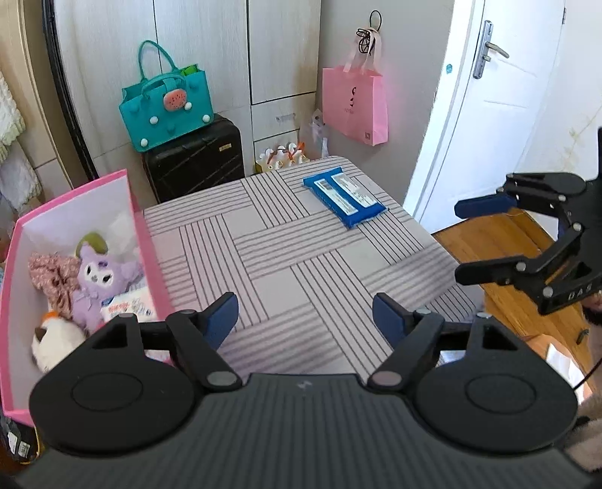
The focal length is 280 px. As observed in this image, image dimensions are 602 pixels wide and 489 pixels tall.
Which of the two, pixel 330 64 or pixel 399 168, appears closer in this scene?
pixel 399 168

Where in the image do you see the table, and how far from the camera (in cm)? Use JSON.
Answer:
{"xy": [301, 270], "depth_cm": 36.3}

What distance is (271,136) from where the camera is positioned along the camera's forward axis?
1287 millimetres

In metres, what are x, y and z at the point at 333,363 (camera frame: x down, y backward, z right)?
(0.142, -0.278, 0.033)

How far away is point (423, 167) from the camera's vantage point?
92.4cm

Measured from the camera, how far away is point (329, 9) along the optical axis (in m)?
0.926

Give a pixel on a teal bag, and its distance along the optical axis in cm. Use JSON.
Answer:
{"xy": [167, 108], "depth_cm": 73.1}

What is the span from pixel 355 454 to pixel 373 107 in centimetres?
97.8

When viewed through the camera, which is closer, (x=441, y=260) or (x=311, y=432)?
(x=311, y=432)

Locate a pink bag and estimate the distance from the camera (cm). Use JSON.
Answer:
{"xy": [355, 104], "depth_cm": 95.1}

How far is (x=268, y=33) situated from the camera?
2.999 feet

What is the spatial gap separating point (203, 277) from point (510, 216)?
1826 millimetres

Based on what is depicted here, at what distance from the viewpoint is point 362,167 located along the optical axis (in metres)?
1.162

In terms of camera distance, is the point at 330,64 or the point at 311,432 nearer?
the point at 311,432

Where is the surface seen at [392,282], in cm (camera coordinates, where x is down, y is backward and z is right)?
(6.7, -35.5, 11.8)

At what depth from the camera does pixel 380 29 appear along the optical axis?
2.534 ft

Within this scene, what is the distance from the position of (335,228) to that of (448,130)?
27.66 inches

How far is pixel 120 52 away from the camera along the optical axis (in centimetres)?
64.8

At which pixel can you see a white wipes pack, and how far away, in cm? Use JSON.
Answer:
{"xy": [130, 305], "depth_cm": 27.1}

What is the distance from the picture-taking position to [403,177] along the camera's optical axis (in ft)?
3.213

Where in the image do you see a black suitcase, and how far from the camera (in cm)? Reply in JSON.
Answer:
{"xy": [196, 157], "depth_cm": 87.4}

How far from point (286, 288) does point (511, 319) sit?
48.07 inches

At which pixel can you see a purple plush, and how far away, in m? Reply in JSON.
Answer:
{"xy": [99, 277], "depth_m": 0.279}
